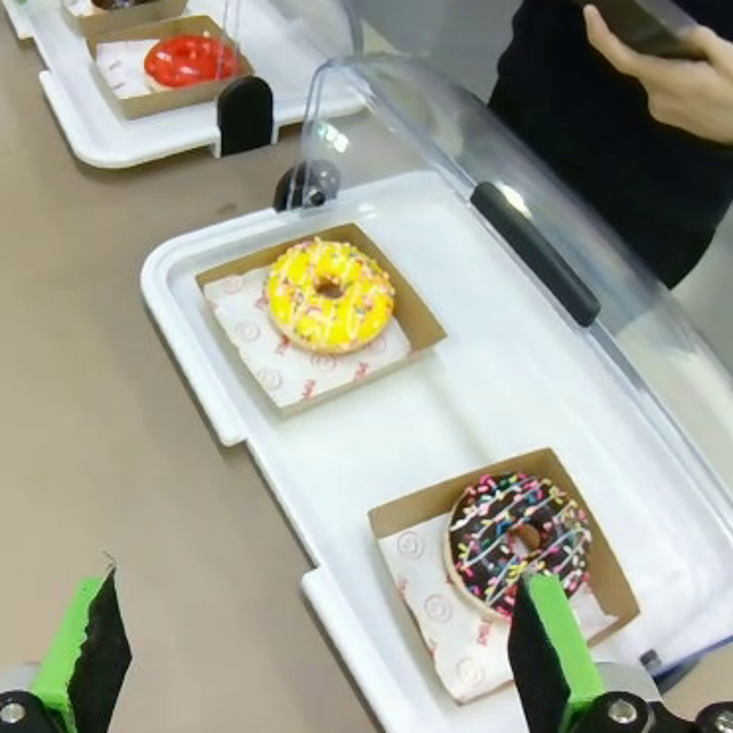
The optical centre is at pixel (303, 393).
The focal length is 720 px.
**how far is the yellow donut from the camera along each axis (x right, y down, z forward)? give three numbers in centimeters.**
[2.0, -6.9, 51.4]

